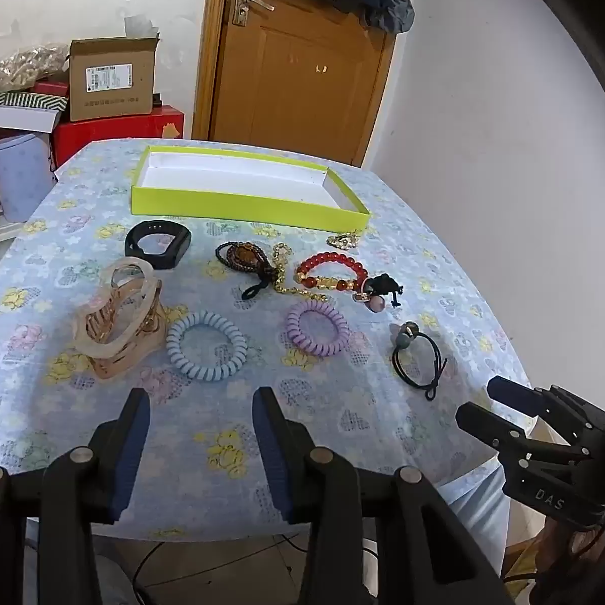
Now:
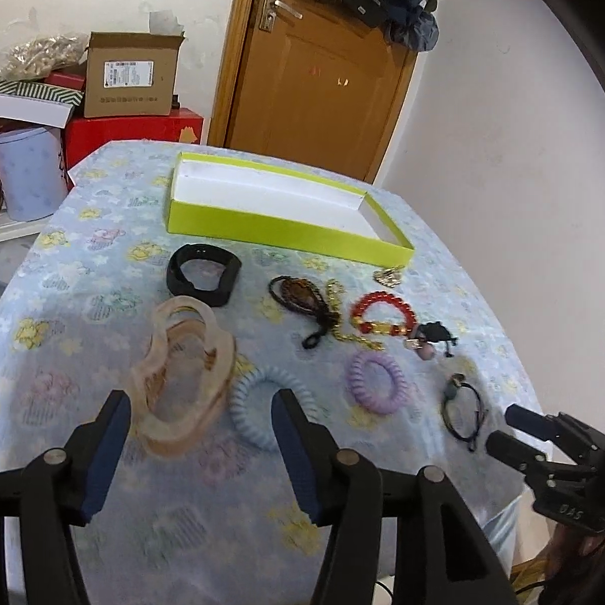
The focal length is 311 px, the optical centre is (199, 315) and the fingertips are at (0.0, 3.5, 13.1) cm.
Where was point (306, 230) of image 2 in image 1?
[262, 204]
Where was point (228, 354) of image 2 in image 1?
[151, 295]
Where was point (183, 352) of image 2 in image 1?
[132, 304]
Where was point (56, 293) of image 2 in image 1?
[35, 267]
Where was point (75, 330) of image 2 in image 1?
[48, 293]
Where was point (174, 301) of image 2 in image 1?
[122, 261]
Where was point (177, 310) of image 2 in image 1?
[122, 266]
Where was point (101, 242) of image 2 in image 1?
[74, 226]
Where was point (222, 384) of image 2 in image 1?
[146, 314]
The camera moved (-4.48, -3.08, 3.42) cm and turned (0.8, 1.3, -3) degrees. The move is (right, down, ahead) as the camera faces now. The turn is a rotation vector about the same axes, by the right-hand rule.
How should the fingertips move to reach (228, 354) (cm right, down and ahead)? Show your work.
Same point in image 1: (151, 295)
Lens distortion: small
Without the rotation = (151, 295) rotated by (-0.8, -1.3, 3) degrees = (145, 297)
Parallax in x = 145 - 228 = -83 px
Pixels from centre = 145 - 199 = -54 px
Depth = (focal length · move right - pixels from centre · move ahead) / parallax = (311 · (-4.48) - (-54) · 3.42) / (-83) = (-1393.28 - (-184.68)) / (-83) = -1208.6 / (-83) = 14.6 cm
Right of the camera = (x - centre x) · depth / focal length = (228 - 199) · 14.6 / 311 = 1.4 cm
Down from the camera = (y - centre y) · depth / focal length = (354 - 315) · 14.6 / 311 = 1.8 cm
From the fingertips = (right, down, depth) - fingertips = (1.4, 1.8, 14.6) - (0.0, 3.5, 13.1) = (1.4, -1.7, 1.5) cm
Is that point where the fingertips would close? no
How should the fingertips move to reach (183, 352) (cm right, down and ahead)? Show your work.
Same point in image 1: (132, 304)
Lens distortion: small
Without the rotation = (132, 304) rotated by (-0.8, -1.3, 3) degrees = (125, 305)
Parallax in x = 125 - 183 = -58 px
Pixels from centre = 125 - 199 = -74 px
Depth = (focal length · move right - pixels from centre · move ahead) / parallax = (311 · (-4.48) - (-74) · 3.42) / (-58) = (-1393.28 - (-253.08)) / (-58) = -1140.2 / (-58) = 19.7 cm
Right of the camera = (x - centre x) · depth / focal length = (183 - 199) · 19.7 / 311 = -1.0 cm
Down from the camera = (y - centre y) · depth / focal length = (352 - 315) · 19.7 / 311 = 2.3 cm
From the fingertips = (right, down, depth) - fingertips = (-1.0, 2.3, 19.7) - (0.0, 3.5, 13.1) = (-1.0, -1.2, 6.6) cm
Is that point where the fingertips would close? no
